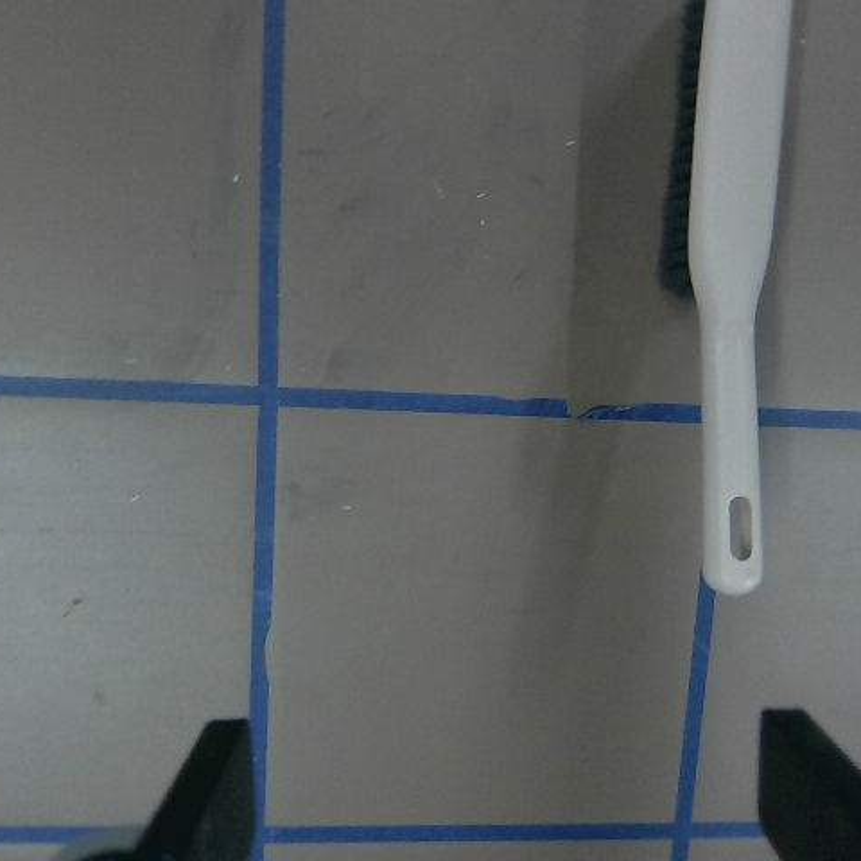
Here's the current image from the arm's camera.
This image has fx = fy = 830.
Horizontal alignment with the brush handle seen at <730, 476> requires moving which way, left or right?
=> right
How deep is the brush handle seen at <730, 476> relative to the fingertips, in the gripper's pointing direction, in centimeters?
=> around 20.4 cm
